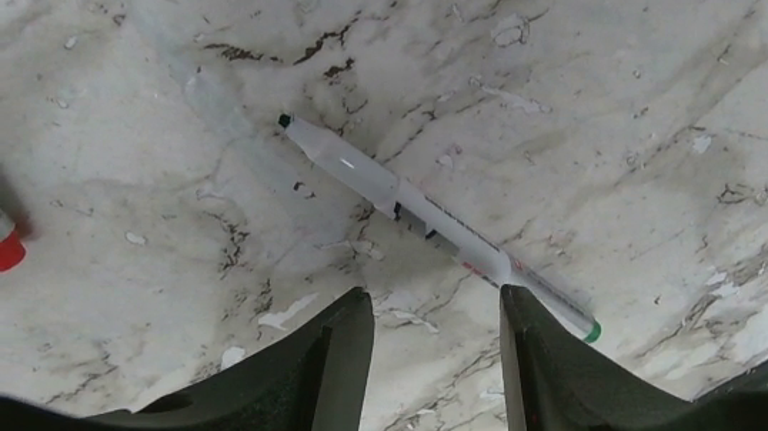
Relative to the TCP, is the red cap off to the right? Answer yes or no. no
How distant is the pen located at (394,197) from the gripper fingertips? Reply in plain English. 3.0 cm.
